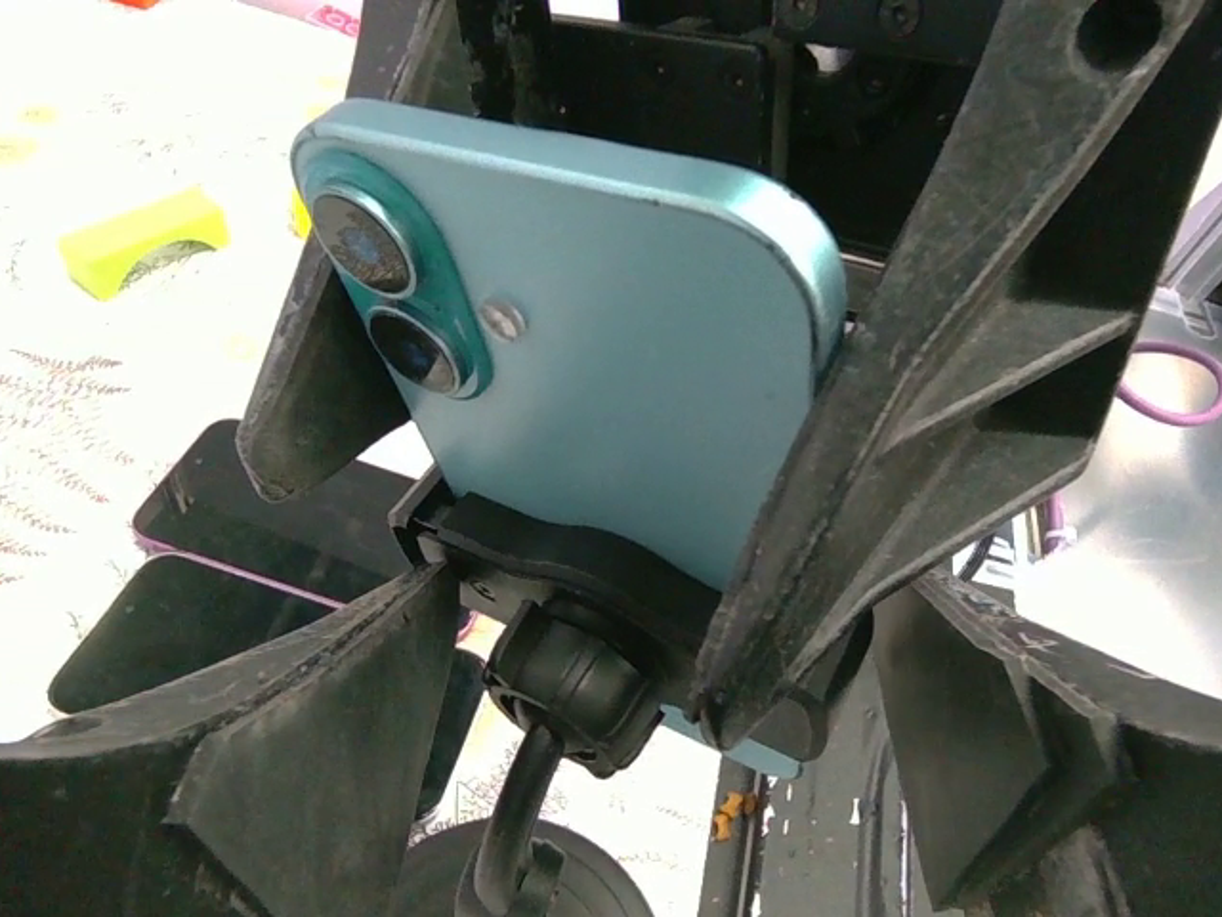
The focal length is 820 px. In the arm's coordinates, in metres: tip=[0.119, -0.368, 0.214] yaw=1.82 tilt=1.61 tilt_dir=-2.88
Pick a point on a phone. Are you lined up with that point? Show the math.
Phone: at (598, 285)
Spot straight below the gripper: (555, 874)
Gap right in the picture ≈ -0.022 m (measured parallel to the ground, though from here the point appears right of the landing spot)
Gap up in the picture ≈ -0.013 m (measured parallel to the ground, though from here the point appears above the landing spot)
Picture right, in the arm's axes = (cos(yaw), sin(yaw)) = (cos(1.82), sin(1.82)) = (-0.247, 0.969)
Picture up, in the arm's axes = (-sin(yaw), cos(yaw)) = (-0.969, -0.247)
Move = gap right × picture right + gap up × picture up = -0.022 × (-0.247, 0.969) + (-0.013) × (-0.969, -0.247) = (0.018, -0.018) m
New position = tip + move = (0.119, -0.368) + (0.018, -0.018) = (0.137, -0.386) m
Distance to move = √(0.018² + (-0.018)²) = 0.025 m
Lined up (within 0.02 m)? 0.025 ≥ 0.02, so no
